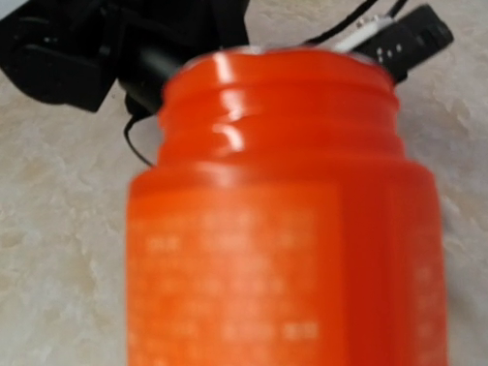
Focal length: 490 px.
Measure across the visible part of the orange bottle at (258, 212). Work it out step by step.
Physical size ≈ 5.0 cm
Edge pixels: (127, 212), (440, 212)
Size in the image = 440 - 127 = 313 px
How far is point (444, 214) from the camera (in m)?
0.322
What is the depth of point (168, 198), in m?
0.069
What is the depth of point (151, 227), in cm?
7.1
